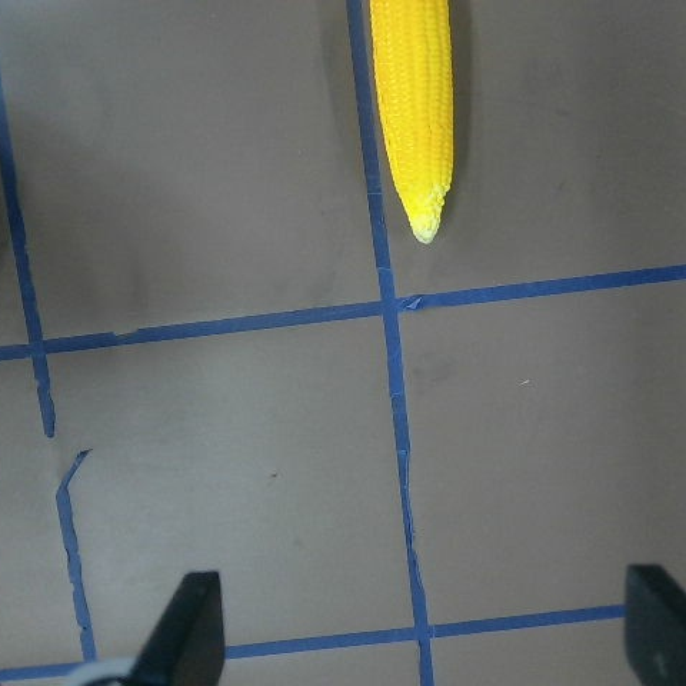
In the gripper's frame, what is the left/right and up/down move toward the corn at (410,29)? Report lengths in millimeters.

Shift 10 millimeters to the right and 219 millimeters up.

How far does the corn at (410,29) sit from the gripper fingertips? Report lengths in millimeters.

Around 335 millimeters to the corn at (410,29).

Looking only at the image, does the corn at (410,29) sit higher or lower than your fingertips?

In the image, the corn at (410,29) appears higher than the fingertips.

